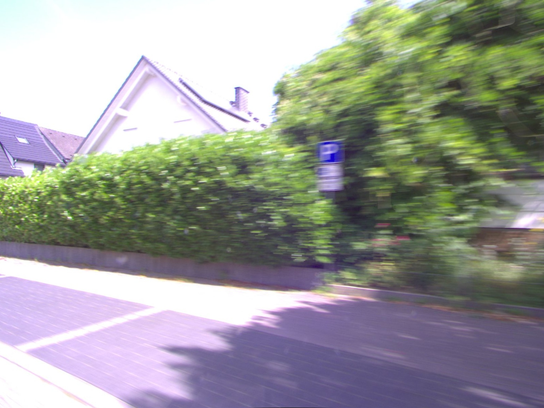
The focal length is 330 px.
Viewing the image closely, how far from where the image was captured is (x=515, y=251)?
665 cm

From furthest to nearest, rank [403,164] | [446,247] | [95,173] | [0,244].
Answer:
[0,244] > [95,173] > [403,164] > [446,247]

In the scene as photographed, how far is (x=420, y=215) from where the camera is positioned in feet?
19.8

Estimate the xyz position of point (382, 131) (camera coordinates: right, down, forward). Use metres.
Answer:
(1.98, -1.25, 5.90)

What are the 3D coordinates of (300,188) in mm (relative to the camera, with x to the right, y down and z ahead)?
(530, -283, 6199)

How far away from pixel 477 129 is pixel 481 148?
0.84 m

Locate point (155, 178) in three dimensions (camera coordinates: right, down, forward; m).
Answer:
(-2.63, -0.55, 7.72)

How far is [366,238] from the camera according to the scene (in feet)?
20.8

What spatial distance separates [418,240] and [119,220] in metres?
6.99

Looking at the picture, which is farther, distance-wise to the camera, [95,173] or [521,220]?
[95,173]

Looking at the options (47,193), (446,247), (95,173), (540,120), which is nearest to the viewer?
(446,247)

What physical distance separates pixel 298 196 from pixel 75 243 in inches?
319

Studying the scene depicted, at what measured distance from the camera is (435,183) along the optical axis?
5879mm

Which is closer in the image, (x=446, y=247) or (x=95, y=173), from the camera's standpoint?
(x=446, y=247)

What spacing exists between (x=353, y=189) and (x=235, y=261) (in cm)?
287

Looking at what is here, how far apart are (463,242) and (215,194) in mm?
4984

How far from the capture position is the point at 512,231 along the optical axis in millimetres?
6727

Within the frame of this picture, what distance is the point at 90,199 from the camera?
29.5 feet

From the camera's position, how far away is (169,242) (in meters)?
7.90

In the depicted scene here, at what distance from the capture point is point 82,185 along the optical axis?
355 inches

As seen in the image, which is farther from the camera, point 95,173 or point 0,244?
point 0,244

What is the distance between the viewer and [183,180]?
718 centimetres

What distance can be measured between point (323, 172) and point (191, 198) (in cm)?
281
